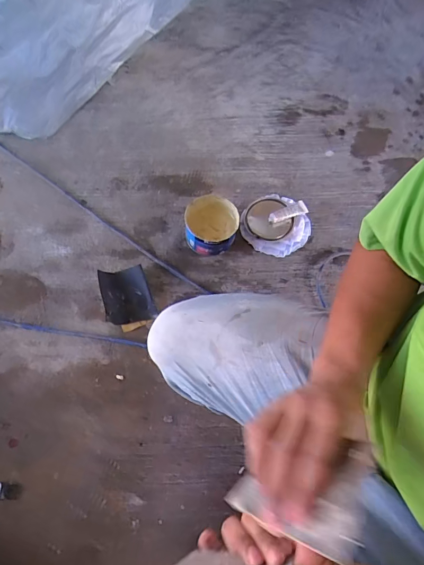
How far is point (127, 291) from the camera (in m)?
0.832
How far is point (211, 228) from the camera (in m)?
0.890
